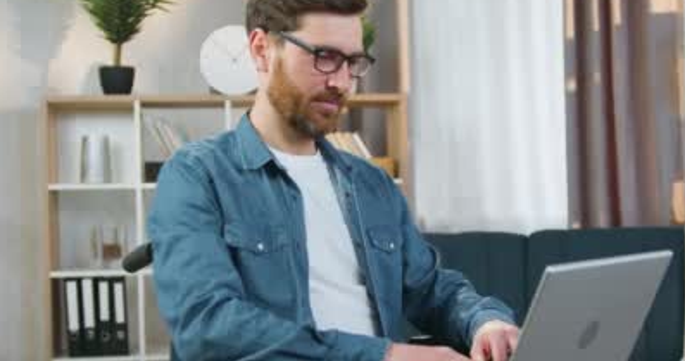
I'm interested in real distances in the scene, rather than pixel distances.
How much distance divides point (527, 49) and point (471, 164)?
0.52 meters

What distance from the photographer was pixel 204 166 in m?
1.93

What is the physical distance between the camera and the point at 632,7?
4419mm

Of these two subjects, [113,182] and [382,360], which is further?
[113,182]

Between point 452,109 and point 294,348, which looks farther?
point 452,109

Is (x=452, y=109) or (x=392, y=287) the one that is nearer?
(x=392, y=287)

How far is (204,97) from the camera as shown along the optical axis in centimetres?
446

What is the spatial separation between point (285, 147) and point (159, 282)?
0.37 meters

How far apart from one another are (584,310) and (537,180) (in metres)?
3.28

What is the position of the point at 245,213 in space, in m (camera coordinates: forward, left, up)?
(1.92, 0.15, -0.05)

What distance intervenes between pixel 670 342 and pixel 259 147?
2195 mm

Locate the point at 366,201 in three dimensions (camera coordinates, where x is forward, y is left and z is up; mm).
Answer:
(2077, -41, -35)

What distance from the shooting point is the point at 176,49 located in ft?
16.9

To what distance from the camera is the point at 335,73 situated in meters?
1.94

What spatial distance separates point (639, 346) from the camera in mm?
3786

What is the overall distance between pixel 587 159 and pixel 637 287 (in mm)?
2899

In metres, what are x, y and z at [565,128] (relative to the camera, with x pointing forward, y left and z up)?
(4.69, -0.87, 0.20)

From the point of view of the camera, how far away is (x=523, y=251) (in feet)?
13.3

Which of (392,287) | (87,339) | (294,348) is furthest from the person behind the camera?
(87,339)

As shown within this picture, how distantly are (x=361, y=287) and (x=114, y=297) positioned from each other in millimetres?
2547

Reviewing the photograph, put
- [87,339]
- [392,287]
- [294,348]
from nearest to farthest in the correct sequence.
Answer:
1. [294,348]
2. [392,287]
3. [87,339]

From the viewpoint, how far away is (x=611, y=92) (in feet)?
14.7

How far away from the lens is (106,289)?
438cm
